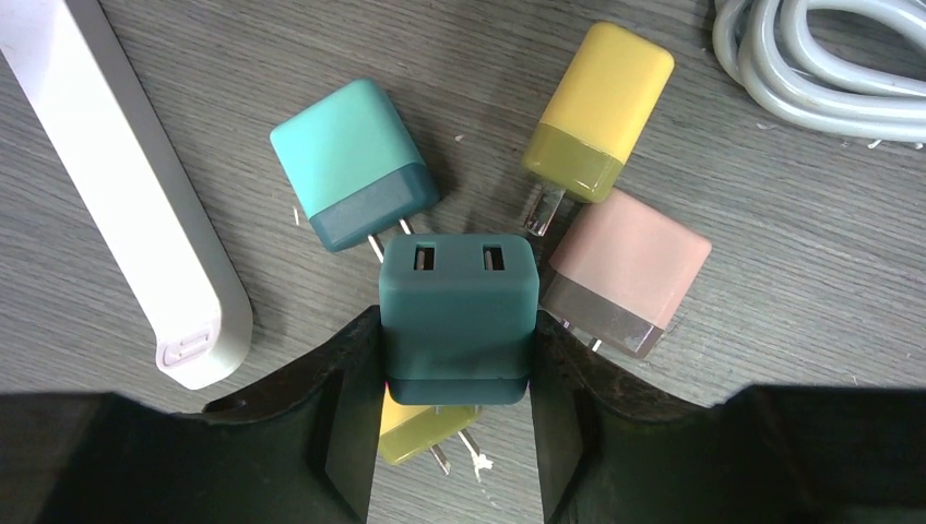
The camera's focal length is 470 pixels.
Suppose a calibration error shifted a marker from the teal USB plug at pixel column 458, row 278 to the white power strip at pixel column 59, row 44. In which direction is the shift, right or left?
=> left
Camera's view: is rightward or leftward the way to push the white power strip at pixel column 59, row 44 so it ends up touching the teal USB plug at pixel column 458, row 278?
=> rightward
